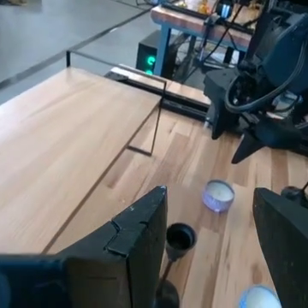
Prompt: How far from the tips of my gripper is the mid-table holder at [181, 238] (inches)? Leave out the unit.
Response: 7.6

